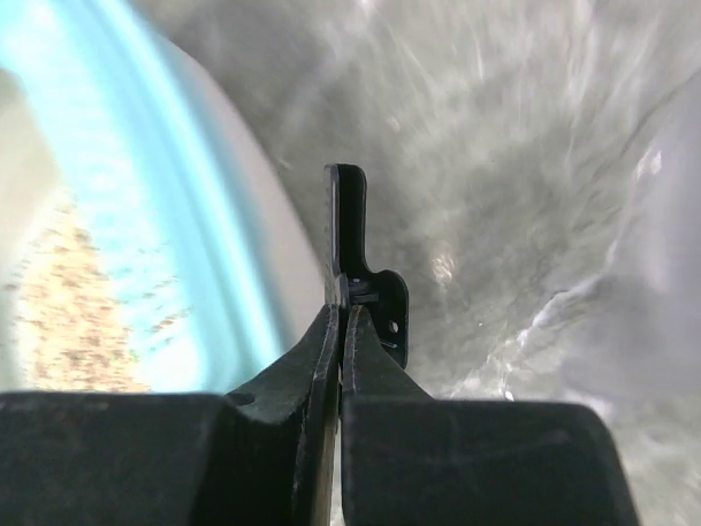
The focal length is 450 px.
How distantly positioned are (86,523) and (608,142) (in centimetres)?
21.6

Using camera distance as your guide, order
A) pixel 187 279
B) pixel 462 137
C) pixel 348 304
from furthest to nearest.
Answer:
pixel 462 137
pixel 187 279
pixel 348 304

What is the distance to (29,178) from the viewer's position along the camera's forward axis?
0.372 metres

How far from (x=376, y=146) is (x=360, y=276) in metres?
0.114

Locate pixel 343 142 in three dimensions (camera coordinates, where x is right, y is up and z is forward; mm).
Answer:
(-4, 69, 257)

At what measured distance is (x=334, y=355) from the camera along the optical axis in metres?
0.102

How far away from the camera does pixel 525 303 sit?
0.689 feet

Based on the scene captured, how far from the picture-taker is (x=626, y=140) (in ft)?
0.610

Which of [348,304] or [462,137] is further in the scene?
[462,137]

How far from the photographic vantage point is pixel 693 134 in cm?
17.4

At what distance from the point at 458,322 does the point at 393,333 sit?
0.260ft

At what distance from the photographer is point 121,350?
36.2 cm

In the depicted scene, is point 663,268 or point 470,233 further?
point 470,233

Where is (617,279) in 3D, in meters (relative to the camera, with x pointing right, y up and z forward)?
(0.115, -0.007, 0.190)

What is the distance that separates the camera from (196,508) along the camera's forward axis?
0.031 metres

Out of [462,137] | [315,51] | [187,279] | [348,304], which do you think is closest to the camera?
[348,304]

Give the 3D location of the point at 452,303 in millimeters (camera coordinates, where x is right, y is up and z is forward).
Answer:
(52, -20, 228)

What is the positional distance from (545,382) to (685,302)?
0.220 feet

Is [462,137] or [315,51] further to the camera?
[315,51]

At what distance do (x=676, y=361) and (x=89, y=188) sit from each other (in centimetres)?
26.4

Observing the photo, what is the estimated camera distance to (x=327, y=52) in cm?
25.9

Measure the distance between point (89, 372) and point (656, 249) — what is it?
1.359ft

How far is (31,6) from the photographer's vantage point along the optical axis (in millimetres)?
215
